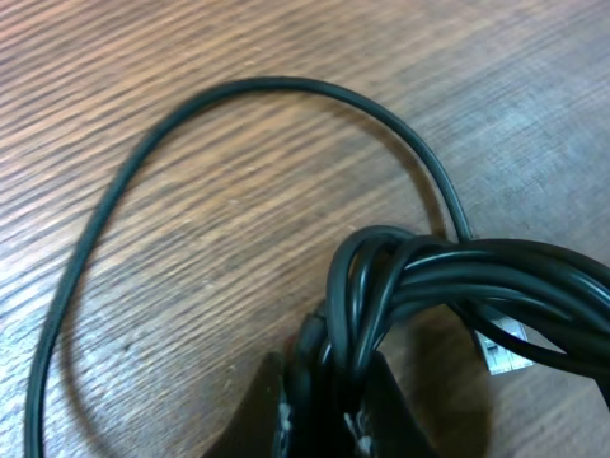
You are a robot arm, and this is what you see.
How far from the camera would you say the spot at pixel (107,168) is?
10.3 cm

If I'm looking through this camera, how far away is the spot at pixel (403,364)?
10.6 cm

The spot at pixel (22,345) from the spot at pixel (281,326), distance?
6.0 cm

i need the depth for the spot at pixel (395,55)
11.4 cm

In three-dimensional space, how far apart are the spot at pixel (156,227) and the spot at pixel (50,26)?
5.7 cm

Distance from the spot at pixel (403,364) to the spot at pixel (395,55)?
8.4 cm

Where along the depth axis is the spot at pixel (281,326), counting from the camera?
10.4 cm

